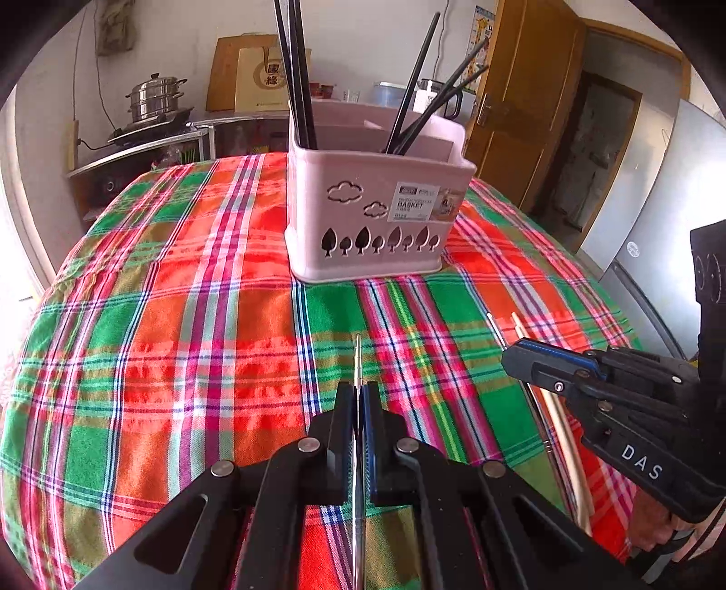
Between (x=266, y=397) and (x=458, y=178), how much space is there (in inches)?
8.29

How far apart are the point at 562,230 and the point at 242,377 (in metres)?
3.579

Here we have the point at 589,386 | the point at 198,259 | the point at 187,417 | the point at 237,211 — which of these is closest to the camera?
the point at 589,386

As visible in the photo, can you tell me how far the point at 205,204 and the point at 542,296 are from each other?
1.393 ft

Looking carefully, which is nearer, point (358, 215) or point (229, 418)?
point (229, 418)

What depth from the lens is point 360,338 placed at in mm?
191

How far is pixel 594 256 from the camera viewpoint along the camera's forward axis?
1.988 meters

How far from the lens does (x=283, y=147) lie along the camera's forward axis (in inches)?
46.52

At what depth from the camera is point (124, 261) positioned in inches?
8.14

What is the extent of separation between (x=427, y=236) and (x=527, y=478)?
209mm

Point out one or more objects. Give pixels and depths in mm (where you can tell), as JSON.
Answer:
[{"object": "metal chopstick", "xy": [357, 359]}, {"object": "wooden door", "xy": [527, 100]}, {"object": "steel steamer pot", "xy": [157, 98]}, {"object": "plaid tablecloth", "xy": [182, 327], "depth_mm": 172}, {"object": "pink chopstick basket", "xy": [377, 213], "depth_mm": 202}]

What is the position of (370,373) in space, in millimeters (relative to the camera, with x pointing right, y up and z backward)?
(7, -36, -177)

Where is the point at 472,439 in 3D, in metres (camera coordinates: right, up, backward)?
(0.071, -0.077, -0.154)

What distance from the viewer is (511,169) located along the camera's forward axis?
1269 millimetres

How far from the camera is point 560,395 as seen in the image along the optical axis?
107 millimetres

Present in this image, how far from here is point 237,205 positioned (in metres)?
0.298

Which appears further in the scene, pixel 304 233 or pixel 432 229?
pixel 432 229

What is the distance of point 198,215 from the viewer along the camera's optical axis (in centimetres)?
27.7
